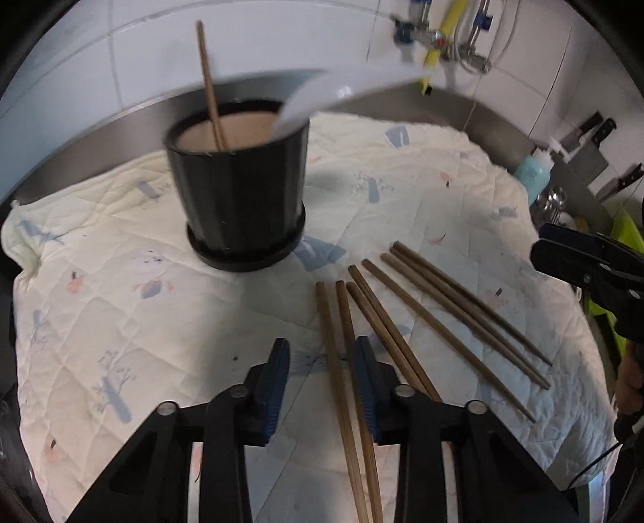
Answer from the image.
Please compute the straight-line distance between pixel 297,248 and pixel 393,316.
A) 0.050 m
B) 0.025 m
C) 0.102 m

C)

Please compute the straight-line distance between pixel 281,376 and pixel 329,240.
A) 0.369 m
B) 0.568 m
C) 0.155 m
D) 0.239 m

C)

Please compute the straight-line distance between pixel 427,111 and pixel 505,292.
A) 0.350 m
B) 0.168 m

A)

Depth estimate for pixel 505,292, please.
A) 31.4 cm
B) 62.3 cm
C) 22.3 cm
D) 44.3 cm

C)

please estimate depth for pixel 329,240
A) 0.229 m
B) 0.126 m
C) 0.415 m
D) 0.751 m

A)

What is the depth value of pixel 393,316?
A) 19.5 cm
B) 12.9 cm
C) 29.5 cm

A)

